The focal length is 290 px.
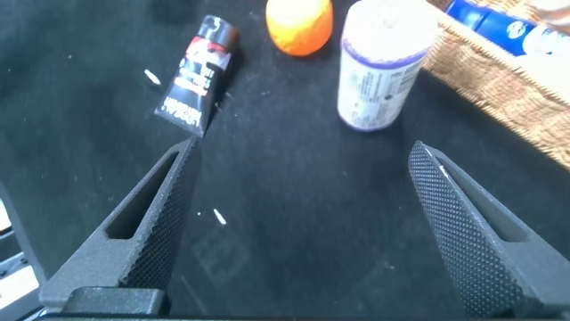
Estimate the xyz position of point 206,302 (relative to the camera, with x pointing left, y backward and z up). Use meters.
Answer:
(0.073, -0.275, -0.133)

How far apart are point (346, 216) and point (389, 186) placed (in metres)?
0.050

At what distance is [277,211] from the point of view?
0.291m

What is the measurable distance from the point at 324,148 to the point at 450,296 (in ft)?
0.564

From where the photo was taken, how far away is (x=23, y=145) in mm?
376

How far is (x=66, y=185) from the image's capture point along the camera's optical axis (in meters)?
0.346

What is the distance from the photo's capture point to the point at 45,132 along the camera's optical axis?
0.376 m

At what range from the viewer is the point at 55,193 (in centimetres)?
34.6

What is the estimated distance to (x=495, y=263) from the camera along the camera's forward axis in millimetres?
78

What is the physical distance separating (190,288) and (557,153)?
0.362 metres

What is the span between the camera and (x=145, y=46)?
1.284 feet

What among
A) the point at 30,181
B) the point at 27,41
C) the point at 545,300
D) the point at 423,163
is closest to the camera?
the point at 545,300

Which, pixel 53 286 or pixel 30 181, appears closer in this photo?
pixel 53 286

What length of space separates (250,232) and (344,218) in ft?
0.305

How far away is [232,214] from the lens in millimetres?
298

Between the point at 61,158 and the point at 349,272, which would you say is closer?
the point at 349,272

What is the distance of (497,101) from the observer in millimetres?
268

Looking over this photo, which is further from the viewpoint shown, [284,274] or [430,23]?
[284,274]

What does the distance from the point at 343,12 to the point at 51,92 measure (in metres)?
0.406

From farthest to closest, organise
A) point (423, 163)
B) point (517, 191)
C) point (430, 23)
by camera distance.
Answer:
point (517, 191), point (430, 23), point (423, 163)

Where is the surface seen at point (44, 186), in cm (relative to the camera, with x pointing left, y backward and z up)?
(29.2, -35.1, -2.9)

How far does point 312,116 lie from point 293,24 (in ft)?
0.310

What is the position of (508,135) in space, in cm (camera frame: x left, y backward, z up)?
(-21.7, -27.4, 2.7)
